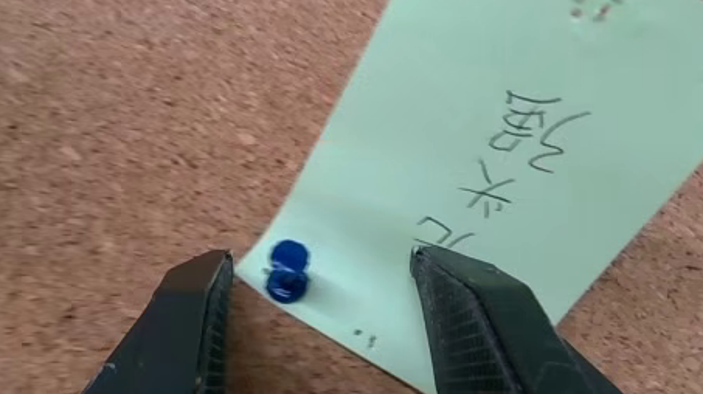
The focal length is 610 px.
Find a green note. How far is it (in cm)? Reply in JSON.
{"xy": [540, 89], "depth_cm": 8.8}
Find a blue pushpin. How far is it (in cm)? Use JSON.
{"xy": [289, 256], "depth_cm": 10.6}
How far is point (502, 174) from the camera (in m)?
0.095
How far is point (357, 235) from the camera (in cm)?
11.1
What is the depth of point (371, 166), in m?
0.105
